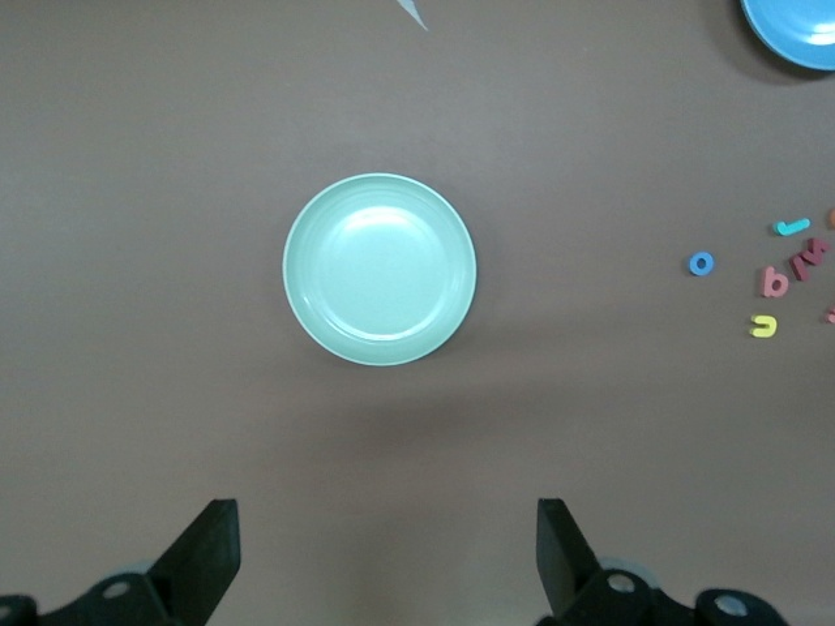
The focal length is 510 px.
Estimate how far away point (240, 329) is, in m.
0.557
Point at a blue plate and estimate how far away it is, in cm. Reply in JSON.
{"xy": [379, 251], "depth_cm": 53.4}
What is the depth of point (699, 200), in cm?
52.8
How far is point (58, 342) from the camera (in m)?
0.562
